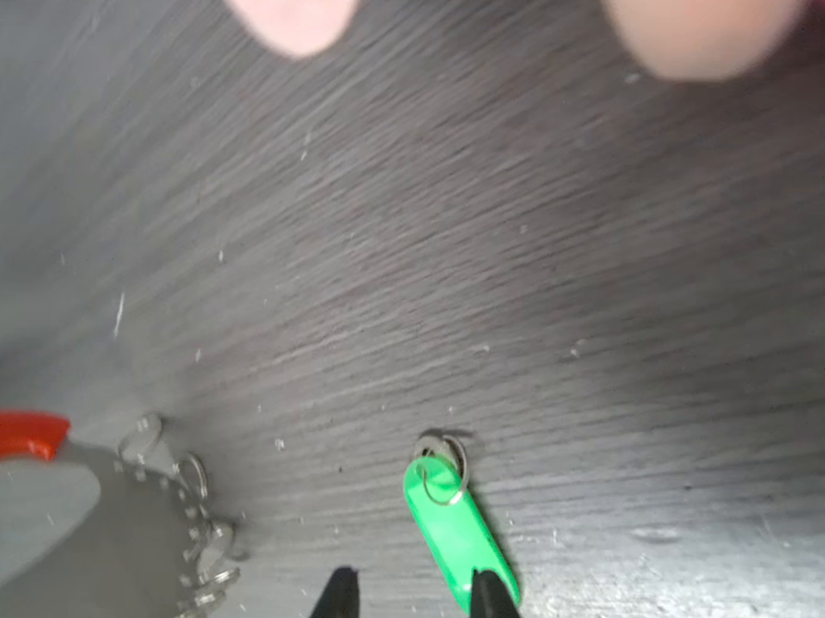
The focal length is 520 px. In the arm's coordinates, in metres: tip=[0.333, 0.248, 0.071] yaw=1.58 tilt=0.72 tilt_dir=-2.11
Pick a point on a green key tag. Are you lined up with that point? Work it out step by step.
Green key tag: at (460, 542)
Going straight down, the gripper lands at: (533, 478)
Offset right in the picture ≈ -0.019 m
Offset up in the picture ≈ -0.021 m
Picture right, in the arm's axes = (cos(yaw), sin(yaw)) = (cos(1.58), sin(1.58)) = (-0.009, 1.000)
Picture up, in the arm's axes = (-sin(yaw), cos(yaw)) = (-1.000, -0.009)
Move = offset right × picture right + offset up × picture up = -0.019 × (-0.009, 1.000) + (-0.021) × (-1.000, -0.009) = (0.021, -0.019) m
Target = tip + move = (0.333, 0.248) + (0.021, -0.019) = (0.354, 0.229) m
Length of the move = √(0.021² + (-0.019)²) = 0.028 m
Lined up (within 0.02 m)? 0.028 ≥ 0.02, so no
